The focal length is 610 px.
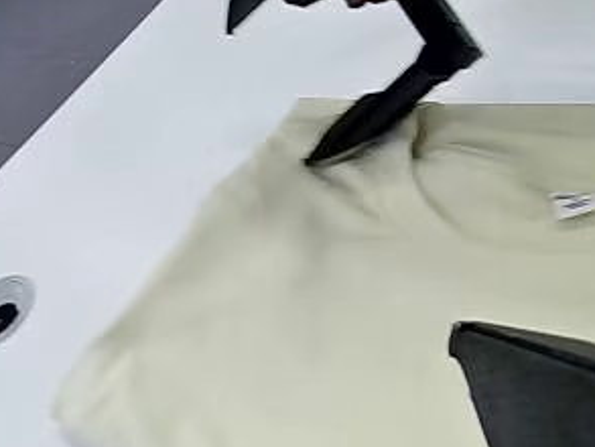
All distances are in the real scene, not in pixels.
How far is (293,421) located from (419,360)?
0.06 meters

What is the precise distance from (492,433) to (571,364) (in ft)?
0.07

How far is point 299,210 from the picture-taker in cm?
37.5

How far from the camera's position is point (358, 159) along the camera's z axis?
0.39 meters

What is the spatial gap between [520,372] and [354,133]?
12.08 inches

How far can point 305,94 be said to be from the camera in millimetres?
456

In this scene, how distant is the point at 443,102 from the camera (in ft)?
1.34

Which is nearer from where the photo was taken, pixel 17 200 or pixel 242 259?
pixel 242 259

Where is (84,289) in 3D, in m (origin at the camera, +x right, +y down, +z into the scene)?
(-0.138, 0.041, 0.385)

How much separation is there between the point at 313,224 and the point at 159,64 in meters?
0.29

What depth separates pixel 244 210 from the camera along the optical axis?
0.39 meters

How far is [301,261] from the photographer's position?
34.4cm

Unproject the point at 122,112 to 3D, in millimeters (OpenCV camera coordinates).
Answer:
(-150, -94, 535)

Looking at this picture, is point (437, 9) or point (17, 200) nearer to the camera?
point (437, 9)

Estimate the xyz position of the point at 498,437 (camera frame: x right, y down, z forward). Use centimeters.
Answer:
(2.9, 3.1, 9.0)

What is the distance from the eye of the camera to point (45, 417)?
31.4 centimetres

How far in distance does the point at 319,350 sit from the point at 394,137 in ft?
0.49

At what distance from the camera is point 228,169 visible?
424mm

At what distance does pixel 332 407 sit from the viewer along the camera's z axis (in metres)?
0.27

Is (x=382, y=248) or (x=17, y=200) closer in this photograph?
(x=382, y=248)

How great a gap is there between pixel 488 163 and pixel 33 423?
0.28 metres
